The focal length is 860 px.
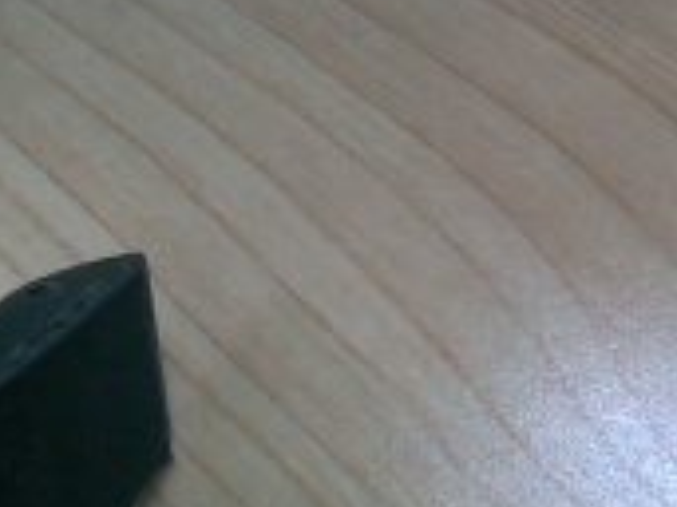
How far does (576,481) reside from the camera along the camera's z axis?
3.77 inches

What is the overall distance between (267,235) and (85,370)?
0.043 metres

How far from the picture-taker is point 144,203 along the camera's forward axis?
11.9 centimetres

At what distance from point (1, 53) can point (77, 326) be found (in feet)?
0.240

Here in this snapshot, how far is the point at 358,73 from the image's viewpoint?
122mm

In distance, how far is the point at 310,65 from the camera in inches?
4.88

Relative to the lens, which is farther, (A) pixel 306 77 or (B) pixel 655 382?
(A) pixel 306 77

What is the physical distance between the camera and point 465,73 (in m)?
0.120

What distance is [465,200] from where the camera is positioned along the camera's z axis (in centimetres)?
11.2

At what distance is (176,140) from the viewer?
4.81 inches

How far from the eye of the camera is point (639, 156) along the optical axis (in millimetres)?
110

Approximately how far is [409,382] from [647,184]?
0.041m

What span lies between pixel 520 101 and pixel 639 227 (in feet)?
0.081

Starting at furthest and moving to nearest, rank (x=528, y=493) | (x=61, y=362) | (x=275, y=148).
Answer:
(x=275, y=148)
(x=528, y=493)
(x=61, y=362)

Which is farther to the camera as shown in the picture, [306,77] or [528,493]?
[306,77]

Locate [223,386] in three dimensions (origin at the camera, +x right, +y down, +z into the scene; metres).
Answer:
(-0.013, 0.016, 0.107)

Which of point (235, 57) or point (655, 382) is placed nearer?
point (655, 382)

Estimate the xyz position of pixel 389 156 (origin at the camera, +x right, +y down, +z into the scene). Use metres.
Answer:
(0.007, -0.013, 0.116)

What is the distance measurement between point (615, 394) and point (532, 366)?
10 millimetres

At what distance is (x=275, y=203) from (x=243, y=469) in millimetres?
34

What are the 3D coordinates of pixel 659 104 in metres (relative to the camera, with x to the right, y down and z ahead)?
(0.044, -0.021, 0.113)

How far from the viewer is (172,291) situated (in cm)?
11.3

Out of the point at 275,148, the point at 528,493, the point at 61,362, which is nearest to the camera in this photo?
the point at 61,362
